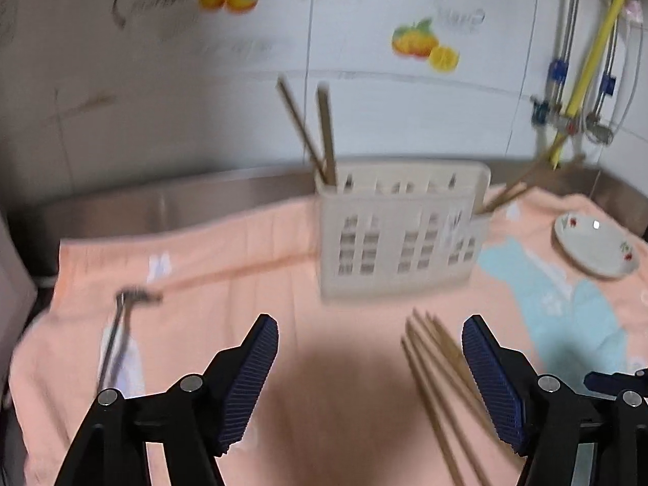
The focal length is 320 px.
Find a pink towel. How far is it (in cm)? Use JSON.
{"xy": [285, 419], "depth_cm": 22.7}
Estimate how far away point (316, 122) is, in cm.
36.0
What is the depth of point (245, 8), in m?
0.251
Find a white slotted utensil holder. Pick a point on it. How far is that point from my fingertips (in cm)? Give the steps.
Where the fingertips would meet: at (369, 320), depth: about 13.1 cm
White slotted utensil holder: at (397, 235), depth: about 30.1 cm
Ahead = object depth - fingertip depth = 30.1 - 13.1 = 17.0 cm
Right of the fingertips: about 2.6 cm
Down from the fingertips: about -3.7 cm
Distance = sqrt(ahead^2 + right^2 + down^2) = sqrt(17.0^2 + 2.6^2 + (-3.7)^2) = 17.6 cm
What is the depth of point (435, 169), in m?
0.343
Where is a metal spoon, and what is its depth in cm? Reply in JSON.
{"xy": [112, 341], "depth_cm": 22.0}
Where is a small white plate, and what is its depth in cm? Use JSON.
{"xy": [594, 248], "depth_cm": 47.9}
